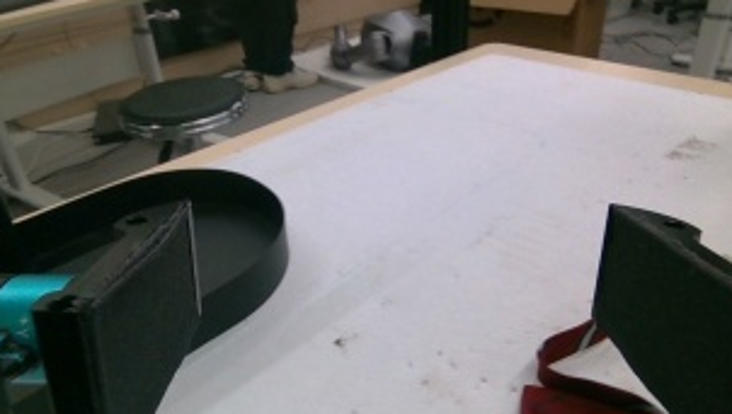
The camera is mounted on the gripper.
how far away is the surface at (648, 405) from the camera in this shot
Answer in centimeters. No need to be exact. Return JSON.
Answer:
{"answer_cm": 22}
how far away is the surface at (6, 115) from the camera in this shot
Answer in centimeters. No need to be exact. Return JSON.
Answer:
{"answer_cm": 163}
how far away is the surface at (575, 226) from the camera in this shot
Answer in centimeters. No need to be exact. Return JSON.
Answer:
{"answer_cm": 36}
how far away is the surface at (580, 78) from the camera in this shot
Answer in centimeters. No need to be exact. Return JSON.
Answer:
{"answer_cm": 62}
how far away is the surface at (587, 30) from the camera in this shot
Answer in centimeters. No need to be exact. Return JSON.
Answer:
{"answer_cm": 210}
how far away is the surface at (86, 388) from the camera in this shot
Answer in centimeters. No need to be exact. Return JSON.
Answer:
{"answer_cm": 6}
